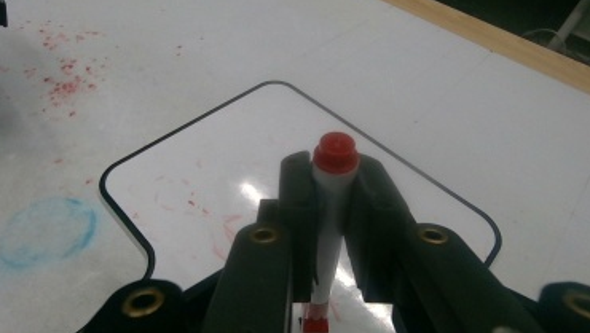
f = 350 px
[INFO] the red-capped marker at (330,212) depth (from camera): 93 millimeters
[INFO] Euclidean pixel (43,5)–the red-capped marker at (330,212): 401 millimeters
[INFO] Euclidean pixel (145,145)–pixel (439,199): 198 millimeters
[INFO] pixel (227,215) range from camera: 203 millimeters
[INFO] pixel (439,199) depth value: 222 millimeters
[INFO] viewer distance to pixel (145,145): 235 millimeters
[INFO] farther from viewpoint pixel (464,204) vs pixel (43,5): pixel (43,5)
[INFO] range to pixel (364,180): 86 millimeters
